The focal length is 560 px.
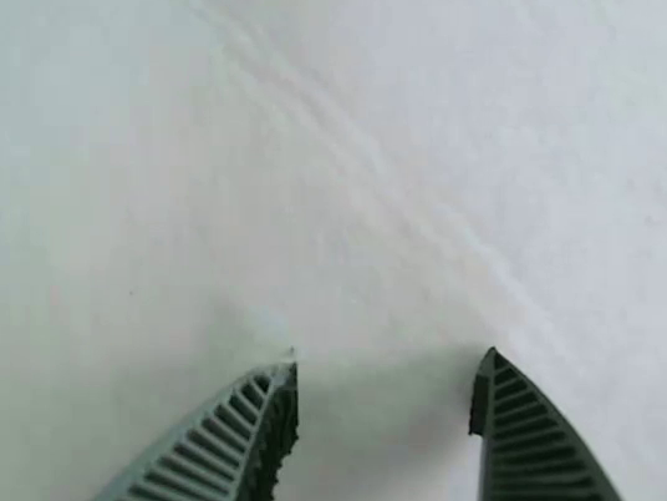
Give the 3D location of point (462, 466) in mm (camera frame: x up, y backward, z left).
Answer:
(-54, -138, -32)

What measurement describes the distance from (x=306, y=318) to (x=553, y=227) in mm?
64

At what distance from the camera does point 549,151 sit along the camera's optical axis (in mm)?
137

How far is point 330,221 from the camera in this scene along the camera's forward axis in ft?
0.466

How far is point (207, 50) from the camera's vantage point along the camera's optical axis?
0.145 metres

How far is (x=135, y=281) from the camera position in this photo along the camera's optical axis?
146 millimetres

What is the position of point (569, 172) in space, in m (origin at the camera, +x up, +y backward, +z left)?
(0.019, -0.137, -0.057)

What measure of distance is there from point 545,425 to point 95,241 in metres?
0.116

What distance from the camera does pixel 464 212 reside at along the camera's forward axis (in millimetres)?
139

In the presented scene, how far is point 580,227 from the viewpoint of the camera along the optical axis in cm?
13.6

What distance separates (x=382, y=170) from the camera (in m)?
0.141

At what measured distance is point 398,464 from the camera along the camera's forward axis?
0.140 m

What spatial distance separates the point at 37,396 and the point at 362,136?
4.30 inches

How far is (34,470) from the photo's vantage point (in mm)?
148

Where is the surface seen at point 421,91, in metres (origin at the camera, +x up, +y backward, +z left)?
(0.039, -0.140, -0.022)

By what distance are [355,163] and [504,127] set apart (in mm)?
37

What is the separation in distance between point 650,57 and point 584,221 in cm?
4.1

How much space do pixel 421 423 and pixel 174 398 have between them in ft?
0.210
